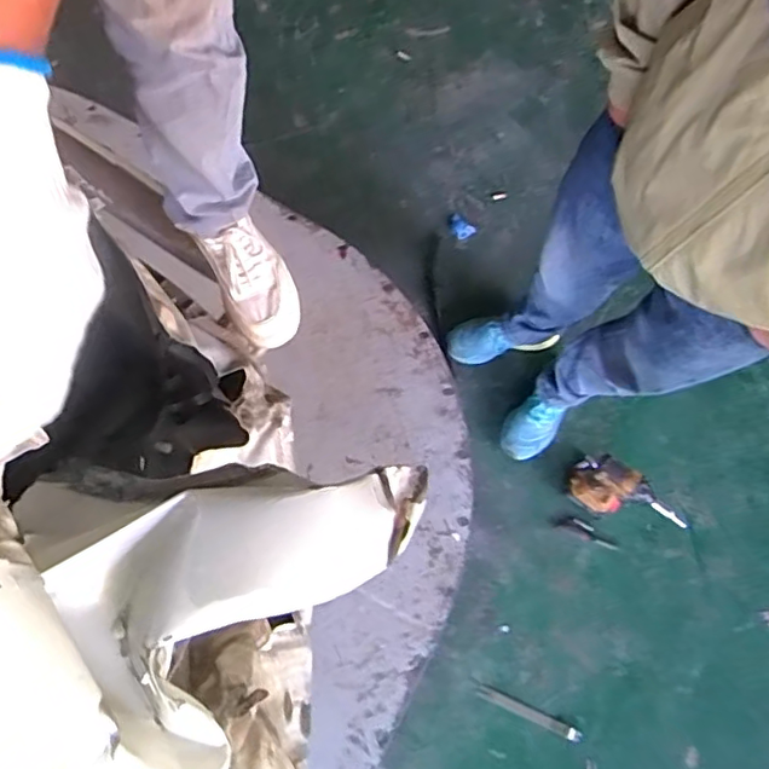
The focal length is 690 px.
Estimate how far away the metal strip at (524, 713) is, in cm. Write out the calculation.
Opposite edges: (475, 685), (582, 738)
True span ≈ 25.6 cm
Span in the image = √((582 - 475)² + (738 - 685)²) = 119 px
Depth = focal length · true span / span in the image = 690 · 25.6 / 119 = 148.4 cm
